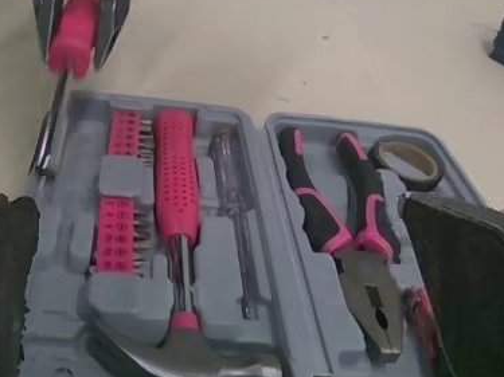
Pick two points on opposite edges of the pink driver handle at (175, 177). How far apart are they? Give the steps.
True size ≈ 2.2 cm
Edges: (155, 178), (196, 177)
Size in the image = sqrt((196 - 155)^2 + (178 - 177)^2) = 41 px
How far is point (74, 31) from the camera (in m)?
0.249
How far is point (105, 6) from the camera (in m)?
0.257
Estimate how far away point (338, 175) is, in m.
0.317
